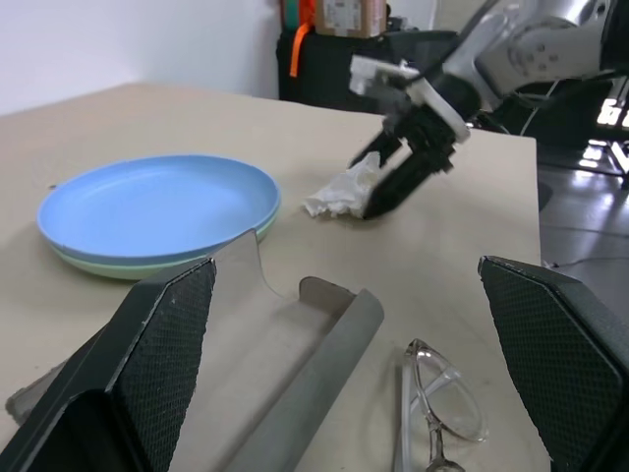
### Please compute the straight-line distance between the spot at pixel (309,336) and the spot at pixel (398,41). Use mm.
Approximately 1096 mm.

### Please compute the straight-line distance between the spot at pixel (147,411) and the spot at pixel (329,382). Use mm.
Approximately 135 mm.

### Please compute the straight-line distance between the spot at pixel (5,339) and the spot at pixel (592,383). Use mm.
Approximately 282 mm.

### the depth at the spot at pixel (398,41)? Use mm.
Approximately 1109 mm.

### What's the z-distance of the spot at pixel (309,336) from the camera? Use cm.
Approximately 23.6 cm.

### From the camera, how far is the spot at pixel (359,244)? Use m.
Approximately 0.324 m.

